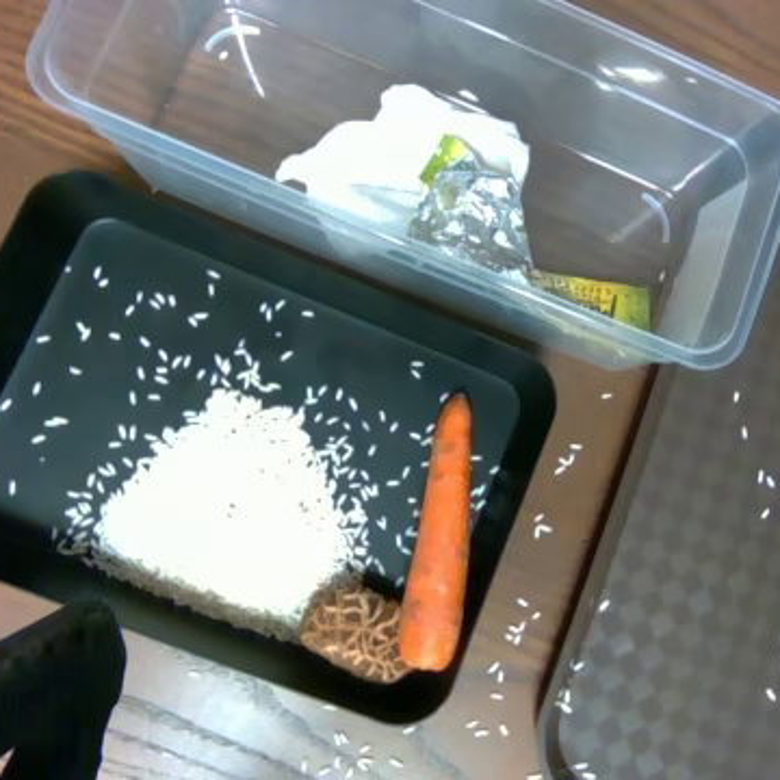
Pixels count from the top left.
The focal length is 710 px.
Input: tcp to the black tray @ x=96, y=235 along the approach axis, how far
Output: roughly 291 mm
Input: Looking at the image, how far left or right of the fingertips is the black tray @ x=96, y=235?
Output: left: 189 mm
